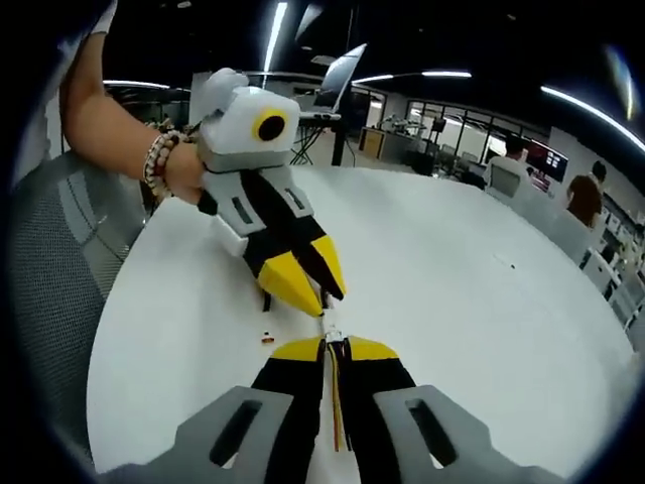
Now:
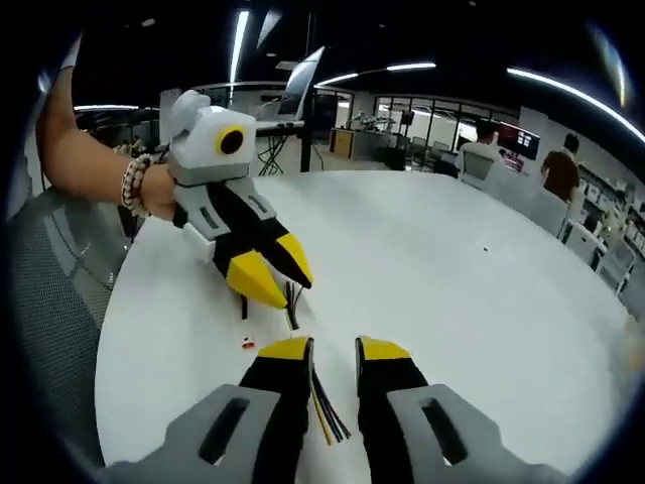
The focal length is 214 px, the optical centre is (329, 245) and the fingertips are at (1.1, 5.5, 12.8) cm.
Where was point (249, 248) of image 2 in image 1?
[285, 250]
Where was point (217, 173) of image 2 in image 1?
[252, 161]
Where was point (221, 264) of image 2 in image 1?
[252, 262]
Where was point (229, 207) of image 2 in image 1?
[263, 199]
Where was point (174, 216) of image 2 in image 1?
[200, 201]
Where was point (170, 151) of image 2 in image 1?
[201, 132]
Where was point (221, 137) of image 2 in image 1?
[259, 121]
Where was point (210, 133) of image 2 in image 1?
[246, 115]
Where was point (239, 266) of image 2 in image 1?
[273, 268]
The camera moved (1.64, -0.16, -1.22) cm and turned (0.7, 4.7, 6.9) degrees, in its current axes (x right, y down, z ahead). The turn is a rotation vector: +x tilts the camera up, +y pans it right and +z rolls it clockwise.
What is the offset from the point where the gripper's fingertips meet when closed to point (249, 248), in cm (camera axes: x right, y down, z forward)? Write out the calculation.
In image 1: (285, 250)
Lens distortion: too large to triangulate
Depth ≈ 15.5 cm
Right of the camera ≈ -6.1 cm
Down from the camera ≈ 0.2 cm
Offset = (right, down, depth) − fingertips = (-6.1, 0.2, 15.5) − (1.1, 5.5, 12.8) = (-7.2, -5.3, 2.7) cm
Between the fingers? no
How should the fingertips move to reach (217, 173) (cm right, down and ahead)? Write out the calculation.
In image 1: (252, 161)
Lens distortion: too large to triangulate
Depth ≈ 16.9 cm
Right of the camera ≈ -10.3 cm
Down from the camera ≈ -6.6 cm
Offset = (right, down, depth) − fingertips = (-10.3, -6.6, 16.9) − (1.1, 5.5, 12.8) = (-11.4, -12.1, 4.1) cm
Between the fingers? no
